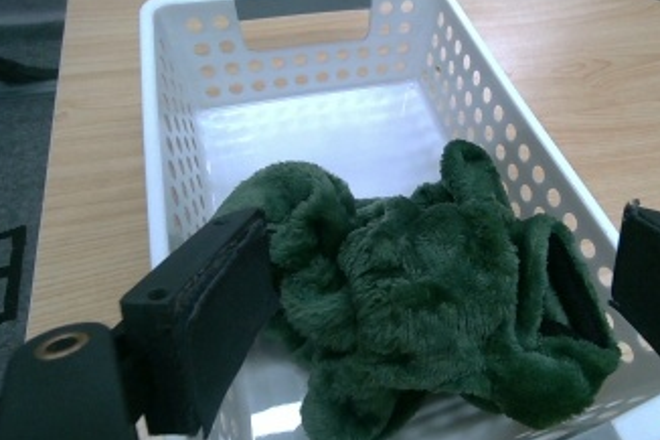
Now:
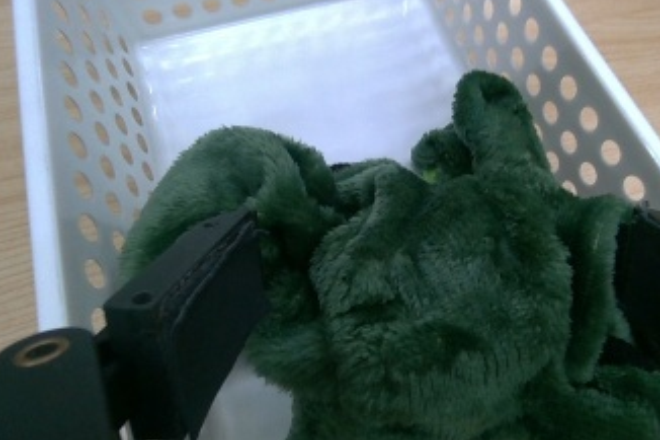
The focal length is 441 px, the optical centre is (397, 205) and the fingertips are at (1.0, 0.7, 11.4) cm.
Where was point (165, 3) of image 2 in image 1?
[224, 82]
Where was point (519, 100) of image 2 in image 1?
[490, 163]
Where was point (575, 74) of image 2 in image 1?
[528, 142]
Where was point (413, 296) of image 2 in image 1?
[411, 266]
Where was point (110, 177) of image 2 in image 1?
[176, 203]
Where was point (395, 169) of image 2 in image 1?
[399, 196]
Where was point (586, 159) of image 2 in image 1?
[538, 204]
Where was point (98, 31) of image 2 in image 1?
[178, 98]
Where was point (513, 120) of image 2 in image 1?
[484, 174]
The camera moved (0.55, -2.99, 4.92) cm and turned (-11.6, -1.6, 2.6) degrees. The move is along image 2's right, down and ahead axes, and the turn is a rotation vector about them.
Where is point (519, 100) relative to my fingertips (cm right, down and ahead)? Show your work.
Same point in image 1: (490, 163)
Lens distortion: small
Without the rotation = (490, 163) rotated by (11.6, 1.6, -2.6) degrees = (503, 65)
Parallax in y = 65 - 100 = -35 px
Pixels from centre = 65 - 205 = -140 px
Depth = (focal length * move down - pixels from centre * move ahead) / parallax = (441 * (-2.99) - (-140) * 4.92) / (-35) = (-1318.59 - (-688.8)) / (-35) = -629.79 / (-35) = 18.0 cm
Right of the camera = (x - centre x) * depth / focal length = (519 - 397) * 18.0 / 441 = 5.0 cm
Down from the camera = (y - centre y) * depth / focal length = (100 - 205) * 18.0 / 441 = -4.3 cm
Offset = (right, down, depth) - fingertips = (5.0, -4.3, 18.0) - (1.0, 0.7, 11.4) = (4.0, -5.0, 6.6) cm
Would closing now pinch that exact spot? no
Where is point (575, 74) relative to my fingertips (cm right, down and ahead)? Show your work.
Same point in image 1: (528, 142)
Lens distortion: small
Without the rotation = (528, 142) rotated by (11.6, 1.6, -2.6) degrees = (544, 39)
Parallax in y = 39 - 74 = -35 px
Pixels from centre = 39 - 205 = -166 px
Depth = (focal length * move down - pixels from centre * move ahead) / parallax = (441 * (-2.99) - (-166) * 4.92) / (-35) = (-1318.59 - (-816.72)) / (-35) = -501.87 / (-35) = 14.3 cm
Right of the camera = (x - centre x) * depth / focal length = (575 - 397) * 14.3 / 441 = 5.8 cm
Down from the camera = (y - centre y) * depth / focal length = (74 - 205) * 14.3 / 441 = -4.2 cm
Offset = (right, down, depth) - fingertips = (5.8, -4.2, 14.3) - (1.0, 0.7, 11.4) = (4.8, -4.9, 2.9) cm
Would closing now pinch that exact spot? no
